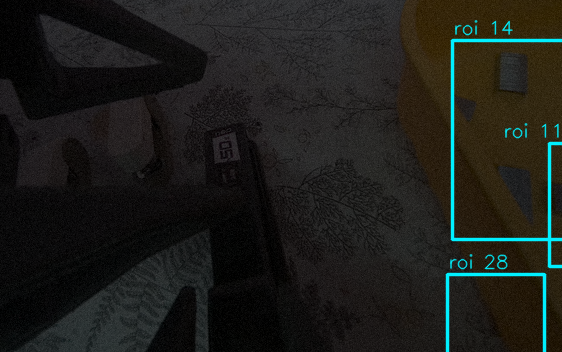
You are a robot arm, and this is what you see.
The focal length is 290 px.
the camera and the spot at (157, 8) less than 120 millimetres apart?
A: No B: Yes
A
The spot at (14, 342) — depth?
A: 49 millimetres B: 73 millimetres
B
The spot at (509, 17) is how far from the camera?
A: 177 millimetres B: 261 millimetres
A
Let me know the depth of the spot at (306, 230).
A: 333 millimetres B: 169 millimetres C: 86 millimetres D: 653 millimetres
B
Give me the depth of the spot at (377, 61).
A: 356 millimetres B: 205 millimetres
B
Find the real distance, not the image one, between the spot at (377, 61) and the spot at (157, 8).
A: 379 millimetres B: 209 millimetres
B
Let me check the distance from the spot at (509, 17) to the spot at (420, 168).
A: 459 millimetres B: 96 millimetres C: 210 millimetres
B
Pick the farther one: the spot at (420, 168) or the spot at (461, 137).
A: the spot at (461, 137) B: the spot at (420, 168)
B
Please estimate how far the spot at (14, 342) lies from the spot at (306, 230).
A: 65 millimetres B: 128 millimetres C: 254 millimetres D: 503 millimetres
B
